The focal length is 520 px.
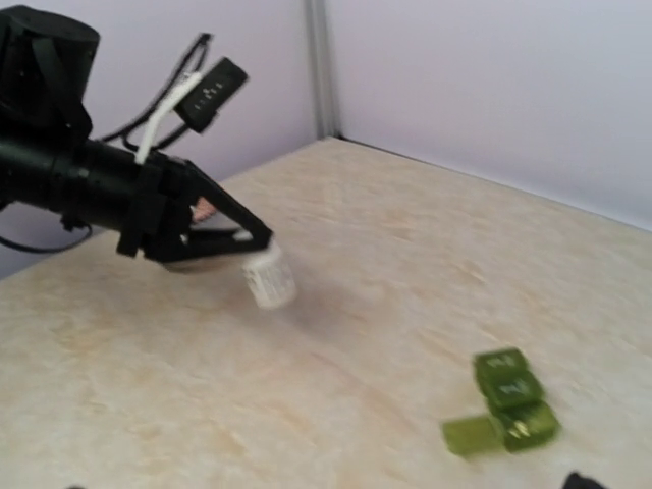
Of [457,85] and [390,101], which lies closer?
[457,85]

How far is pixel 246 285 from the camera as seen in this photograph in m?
0.57

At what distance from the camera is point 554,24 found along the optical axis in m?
0.60

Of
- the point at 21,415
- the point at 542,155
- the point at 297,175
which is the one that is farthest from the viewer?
the point at 297,175

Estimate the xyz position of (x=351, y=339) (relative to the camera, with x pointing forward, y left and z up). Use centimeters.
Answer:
(47.7, -2.9, -8.8)

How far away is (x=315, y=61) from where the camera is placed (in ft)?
3.07

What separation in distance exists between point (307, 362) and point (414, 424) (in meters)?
0.12

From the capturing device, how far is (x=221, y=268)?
603 millimetres

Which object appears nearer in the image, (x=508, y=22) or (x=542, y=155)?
(x=508, y=22)

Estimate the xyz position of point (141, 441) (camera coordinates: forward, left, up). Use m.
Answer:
(0.391, 0.145, -0.158)

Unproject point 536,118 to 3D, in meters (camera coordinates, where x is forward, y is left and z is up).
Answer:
(0.672, -0.295, 0.173)

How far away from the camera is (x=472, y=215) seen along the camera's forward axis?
2.143ft

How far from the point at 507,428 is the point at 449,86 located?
1.838ft

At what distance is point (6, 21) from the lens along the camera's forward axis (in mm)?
267

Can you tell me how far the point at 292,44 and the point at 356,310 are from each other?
0.58 meters

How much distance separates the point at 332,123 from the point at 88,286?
1.890 feet

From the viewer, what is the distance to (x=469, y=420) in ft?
1.18

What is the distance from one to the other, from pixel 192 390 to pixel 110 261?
0.932ft

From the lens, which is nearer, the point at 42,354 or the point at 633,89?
the point at 42,354

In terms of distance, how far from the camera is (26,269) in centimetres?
65.0

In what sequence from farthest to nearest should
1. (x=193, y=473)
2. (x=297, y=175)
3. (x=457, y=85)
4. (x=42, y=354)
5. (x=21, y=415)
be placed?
(x=297, y=175) > (x=457, y=85) > (x=42, y=354) > (x=21, y=415) > (x=193, y=473)

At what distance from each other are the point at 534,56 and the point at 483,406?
0.47 metres

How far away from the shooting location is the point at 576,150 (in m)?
0.65
